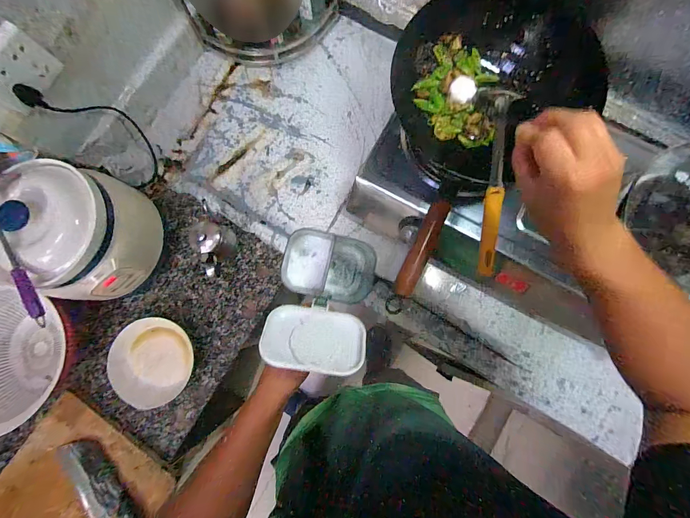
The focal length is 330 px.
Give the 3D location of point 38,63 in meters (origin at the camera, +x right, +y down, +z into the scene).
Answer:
(-0.501, -0.320, 0.544)

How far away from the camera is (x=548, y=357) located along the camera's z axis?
0.665 metres

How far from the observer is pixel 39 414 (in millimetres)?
668

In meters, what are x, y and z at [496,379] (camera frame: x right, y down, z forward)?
(0.311, 0.247, 0.685)

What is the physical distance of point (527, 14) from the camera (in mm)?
545

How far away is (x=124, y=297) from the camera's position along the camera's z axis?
0.690m

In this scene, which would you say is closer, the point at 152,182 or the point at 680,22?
the point at 680,22

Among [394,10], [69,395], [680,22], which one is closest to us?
[680,22]

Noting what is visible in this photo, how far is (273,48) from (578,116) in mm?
736

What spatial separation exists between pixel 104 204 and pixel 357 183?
44.2 cm

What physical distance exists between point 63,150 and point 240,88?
389mm

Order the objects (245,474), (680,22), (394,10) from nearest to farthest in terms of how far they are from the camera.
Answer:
(245,474) < (680,22) < (394,10)

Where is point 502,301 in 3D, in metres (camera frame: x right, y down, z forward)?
(0.323, 0.087, 0.681)

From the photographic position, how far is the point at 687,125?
2.051ft

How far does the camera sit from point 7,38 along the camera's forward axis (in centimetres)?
49.6

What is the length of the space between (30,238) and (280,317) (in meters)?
0.441

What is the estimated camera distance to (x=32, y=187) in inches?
20.92

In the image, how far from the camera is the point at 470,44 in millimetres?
580

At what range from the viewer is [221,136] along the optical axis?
78.7 centimetres

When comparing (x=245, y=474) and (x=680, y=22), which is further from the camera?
(x=680, y=22)

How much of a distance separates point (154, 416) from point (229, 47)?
83.3 centimetres

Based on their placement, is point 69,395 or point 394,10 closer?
point 69,395

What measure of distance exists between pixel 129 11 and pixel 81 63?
0.469 feet
